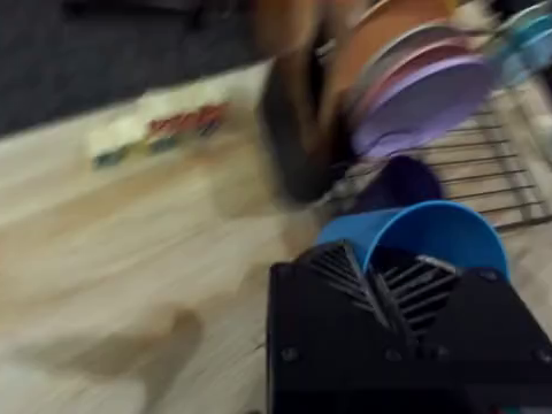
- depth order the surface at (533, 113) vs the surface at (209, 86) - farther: The surface at (533, 113)
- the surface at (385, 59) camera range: 46.5 centimeters
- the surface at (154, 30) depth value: 157.4 centimeters
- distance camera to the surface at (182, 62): 156.3 centimeters
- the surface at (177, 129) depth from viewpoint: 46.2 centimeters
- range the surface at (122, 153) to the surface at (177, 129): 6.6 centimeters
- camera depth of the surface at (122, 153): 45.2 centimeters
